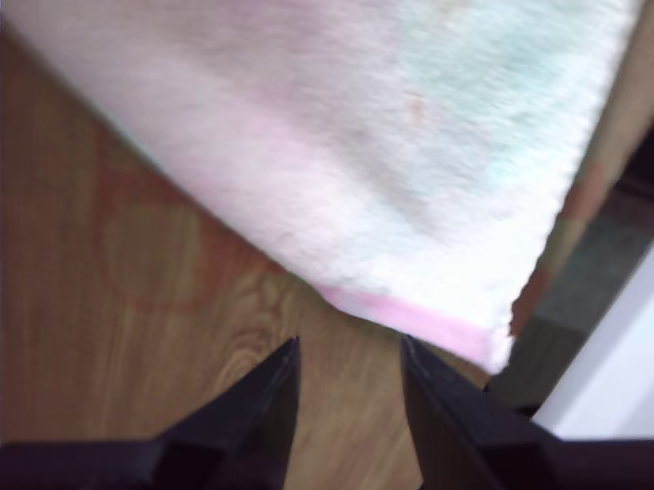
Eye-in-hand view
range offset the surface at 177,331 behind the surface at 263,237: 37 mm
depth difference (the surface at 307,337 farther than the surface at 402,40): 63 mm
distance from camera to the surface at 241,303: 208 mm
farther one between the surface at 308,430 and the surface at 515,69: the surface at 308,430
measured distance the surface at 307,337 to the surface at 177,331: 63 mm
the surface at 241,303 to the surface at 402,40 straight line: 126 mm
